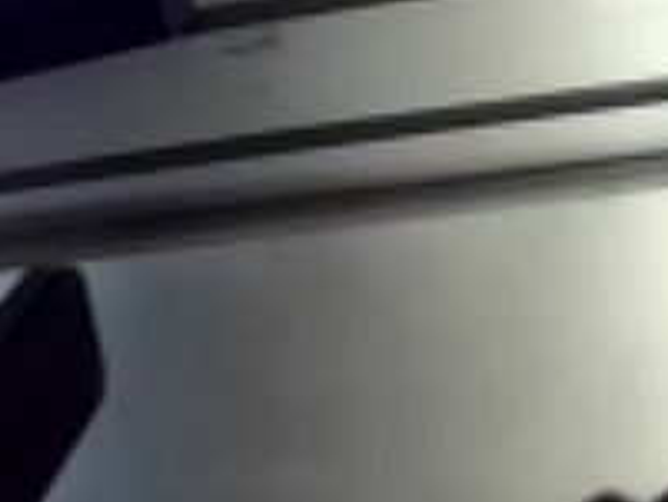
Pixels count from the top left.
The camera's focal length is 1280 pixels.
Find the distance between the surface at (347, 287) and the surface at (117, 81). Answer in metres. Approximately 0.113 m.
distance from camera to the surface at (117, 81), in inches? Approximately 17.9 in.
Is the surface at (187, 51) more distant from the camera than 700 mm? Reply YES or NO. NO
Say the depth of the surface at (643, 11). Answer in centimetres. Roughly 40.5 cm from the viewpoint.
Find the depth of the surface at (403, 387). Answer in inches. 19.5 in or so.
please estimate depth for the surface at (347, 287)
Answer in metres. The camera is 0.473 m from the surface at (347, 287).
